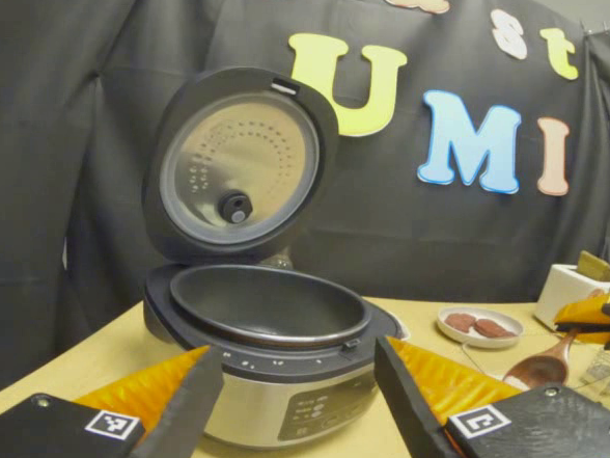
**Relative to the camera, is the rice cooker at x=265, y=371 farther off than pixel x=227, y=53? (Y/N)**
N

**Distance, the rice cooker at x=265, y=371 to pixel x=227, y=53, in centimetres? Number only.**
89.1

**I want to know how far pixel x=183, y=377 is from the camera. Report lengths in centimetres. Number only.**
11.9

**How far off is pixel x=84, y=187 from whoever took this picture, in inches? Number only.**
27.9

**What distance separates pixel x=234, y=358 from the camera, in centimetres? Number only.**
22.7

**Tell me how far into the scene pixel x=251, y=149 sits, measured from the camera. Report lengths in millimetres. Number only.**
390

